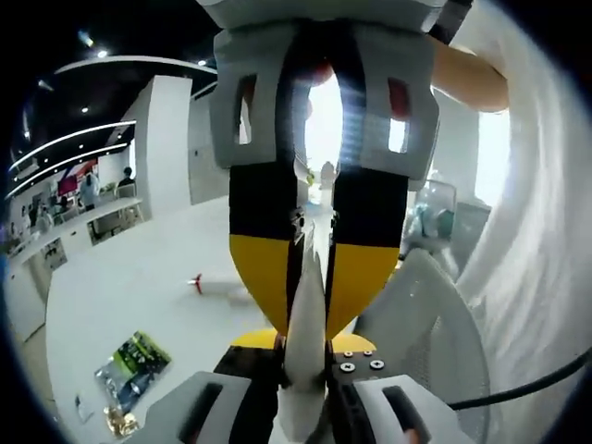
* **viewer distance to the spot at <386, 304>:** 299 millimeters
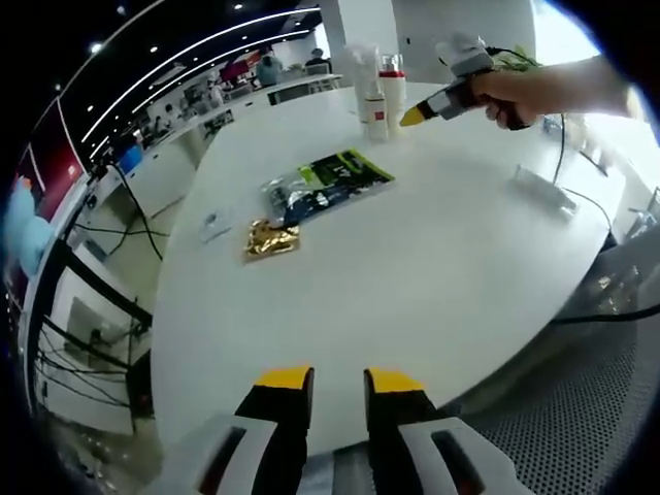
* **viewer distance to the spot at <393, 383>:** 88 millimeters
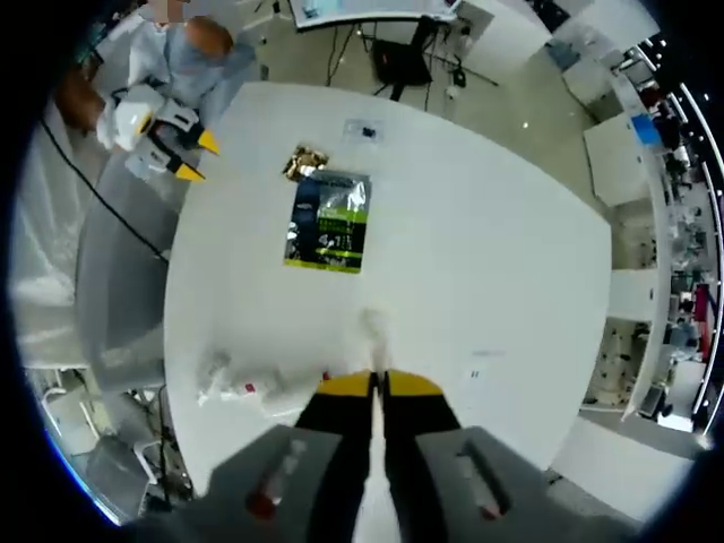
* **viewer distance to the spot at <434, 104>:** 1237 millimeters
